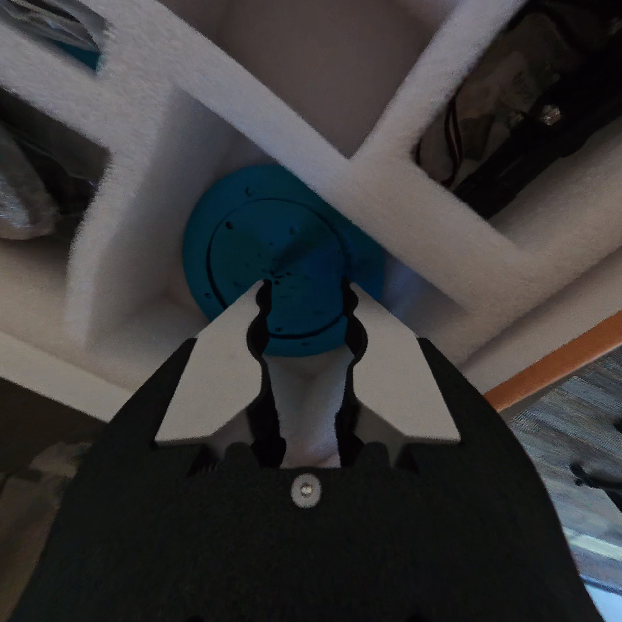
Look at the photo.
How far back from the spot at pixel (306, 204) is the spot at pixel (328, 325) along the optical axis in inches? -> 1.4 inches farther.
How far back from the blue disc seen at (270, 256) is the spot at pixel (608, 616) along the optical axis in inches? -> 76.0 inches farther.
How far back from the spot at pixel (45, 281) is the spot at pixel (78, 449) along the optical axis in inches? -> 5.4 inches farther.
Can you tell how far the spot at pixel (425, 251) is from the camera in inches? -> 3.4 inches.
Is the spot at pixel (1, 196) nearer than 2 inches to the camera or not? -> no
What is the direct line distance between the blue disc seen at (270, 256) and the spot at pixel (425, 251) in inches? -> 3.4 inches or so.
